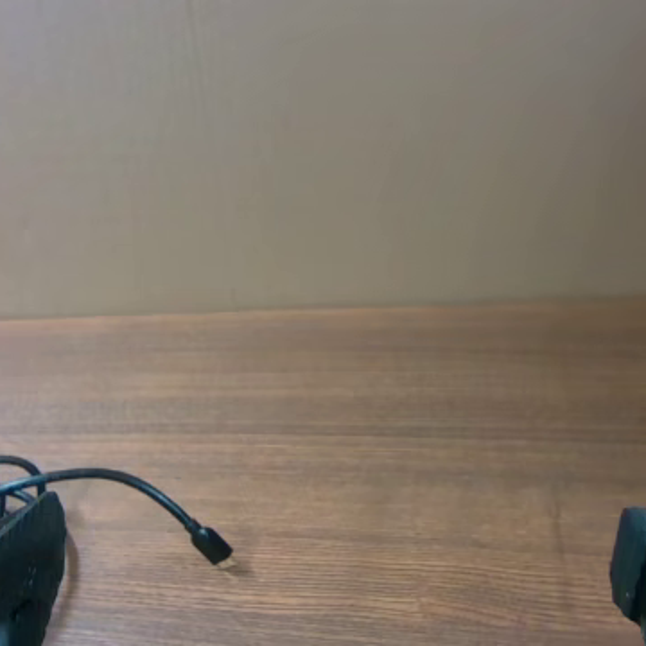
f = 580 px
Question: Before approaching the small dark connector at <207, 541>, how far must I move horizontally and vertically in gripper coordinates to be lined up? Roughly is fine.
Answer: Left 8 cm, down 17 cm

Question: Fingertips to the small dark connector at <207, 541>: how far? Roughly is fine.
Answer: Approximately 25 cm

